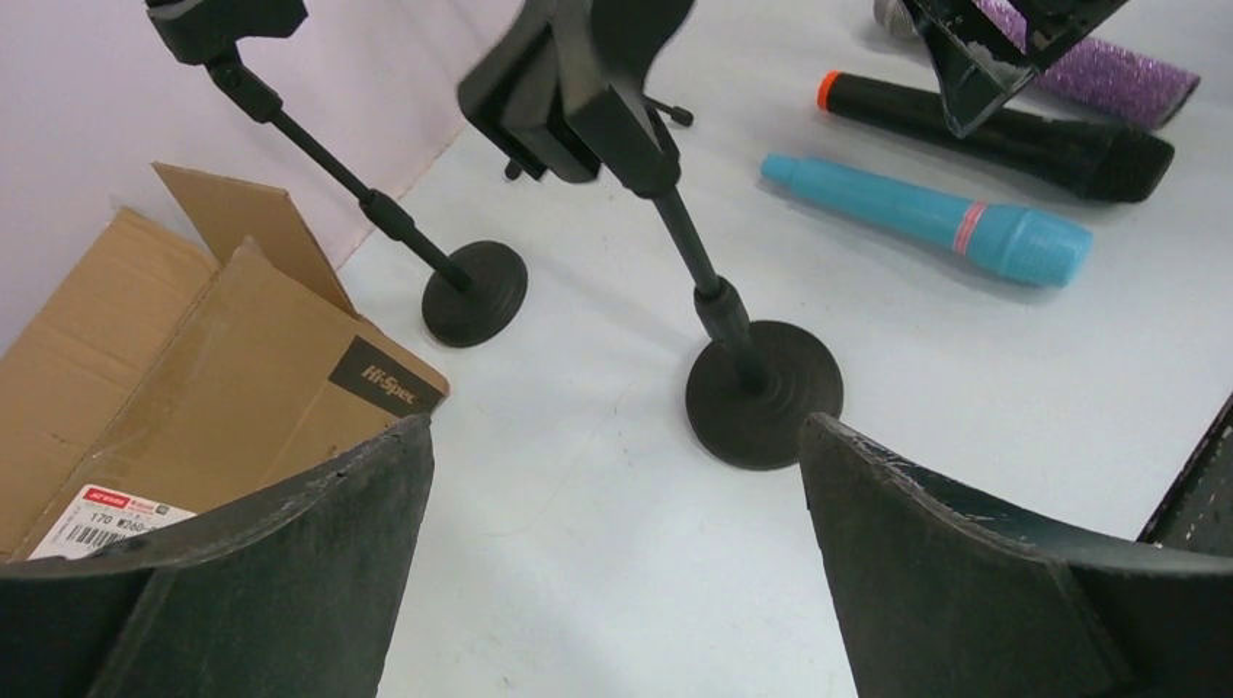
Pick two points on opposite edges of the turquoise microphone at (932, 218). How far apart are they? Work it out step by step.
Physical size ≈ 23.2 cm
Edge pixels: (763, 170), (1083, 261)
Size in pixels = √((1083 − 763)² + (261 − 170)²) = 333 px
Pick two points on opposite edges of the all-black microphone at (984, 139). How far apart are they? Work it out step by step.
Physical size ≈ 23.6 cm
Edge pixels: (823, 109), (1164, 173)
Size in pixels = √((1164 − 823)² + (173 − 109)²) = 347 px
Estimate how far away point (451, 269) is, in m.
0.557
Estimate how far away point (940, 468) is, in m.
0.385
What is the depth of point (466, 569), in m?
0.477
